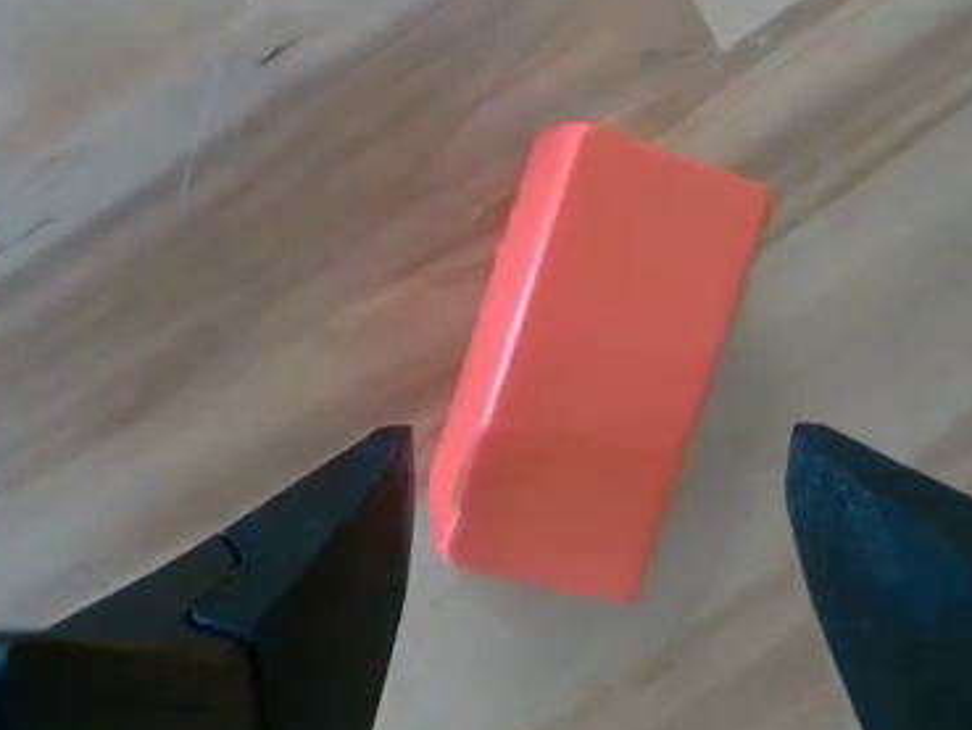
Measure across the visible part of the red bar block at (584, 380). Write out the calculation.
Physical size ≈ 6.2 cm
Edge pixels: (518, 579), (661, 151)
Size in the image = √((661 − 518)² + (579 − 151)²) = 451 px
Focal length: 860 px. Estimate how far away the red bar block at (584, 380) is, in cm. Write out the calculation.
Depth = focal length × physical size / size in the image = 860 × 6.2 / 451 = 11.8 cm
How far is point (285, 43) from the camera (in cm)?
13.1
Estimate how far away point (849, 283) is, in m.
0.153
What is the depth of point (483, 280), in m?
0.142
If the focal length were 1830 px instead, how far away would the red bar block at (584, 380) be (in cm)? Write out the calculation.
Depth = focal length × physical size / size in the image = 1830 × 6.2 / 451 = 25.2 cm
